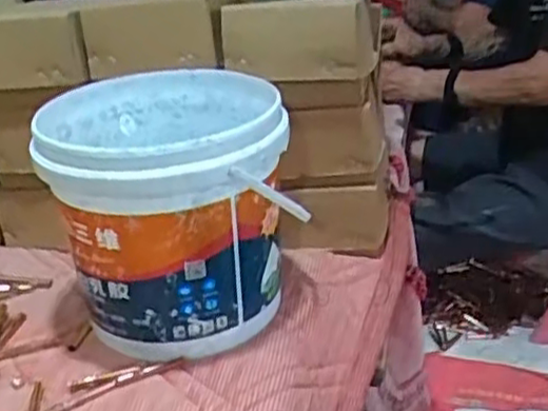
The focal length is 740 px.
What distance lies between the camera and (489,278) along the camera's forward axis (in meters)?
1.621

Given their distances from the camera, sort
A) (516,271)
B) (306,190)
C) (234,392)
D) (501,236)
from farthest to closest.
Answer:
1. (516,271)
2. (501,236)
3. (306,190)
4. (234,392)

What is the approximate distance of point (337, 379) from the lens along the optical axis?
0.677m

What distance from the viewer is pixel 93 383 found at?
1.955 feet

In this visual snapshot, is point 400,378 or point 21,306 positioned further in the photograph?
point 400,378

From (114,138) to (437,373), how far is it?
86.8 centimetres

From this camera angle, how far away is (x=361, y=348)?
72.2 cm

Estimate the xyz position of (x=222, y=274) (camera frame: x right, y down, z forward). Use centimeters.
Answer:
(-4.2, 5.6, 60.2)

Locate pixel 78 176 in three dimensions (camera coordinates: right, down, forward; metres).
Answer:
(-0.146, -0.022, 0.556)

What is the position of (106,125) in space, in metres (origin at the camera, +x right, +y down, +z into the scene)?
(-0.156, -0.074, 0.694)

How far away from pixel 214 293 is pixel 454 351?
938 millimetres

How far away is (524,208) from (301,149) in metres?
0.667

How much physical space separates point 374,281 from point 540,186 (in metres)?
0.609

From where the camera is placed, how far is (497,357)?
1.416m

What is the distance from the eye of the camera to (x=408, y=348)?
3.552 ft

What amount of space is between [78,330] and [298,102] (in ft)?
0.983

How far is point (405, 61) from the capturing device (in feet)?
4.750

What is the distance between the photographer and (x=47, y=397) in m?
0.590

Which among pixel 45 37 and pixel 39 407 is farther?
pixel 45 37

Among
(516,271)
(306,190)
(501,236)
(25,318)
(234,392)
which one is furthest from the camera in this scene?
(516,271)

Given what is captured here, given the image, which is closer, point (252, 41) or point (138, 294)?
point (138, 294)

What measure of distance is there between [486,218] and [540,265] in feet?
1.356

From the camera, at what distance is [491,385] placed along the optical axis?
1.328m
